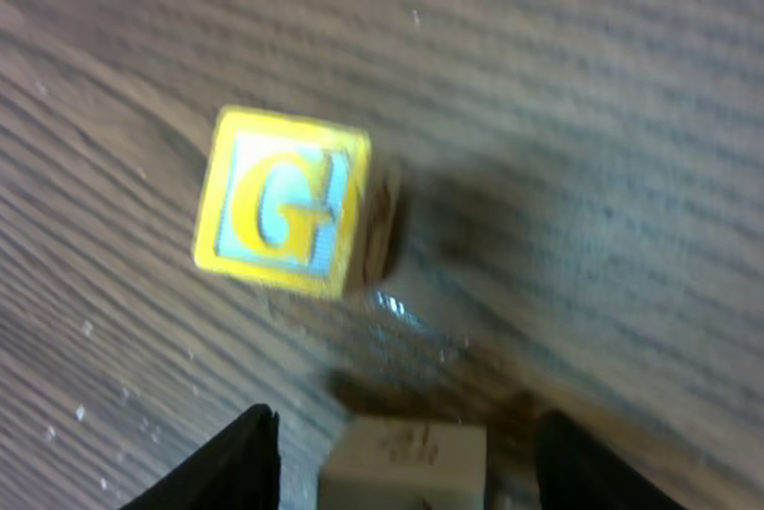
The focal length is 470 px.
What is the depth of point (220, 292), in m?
0.119
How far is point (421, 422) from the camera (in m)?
0.110
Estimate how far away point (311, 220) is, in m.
0.083
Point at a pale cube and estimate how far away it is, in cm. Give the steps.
Location: (401, 468)
Opposite edges: (321, 469), (485, 469)
Size in pixels = 485 - 321 = 164 px
Actual size ≈ 3.0 cm
Distance = focal length · actual size / size in pixels = 470 · 3.0 / 164 = 8.6 cm
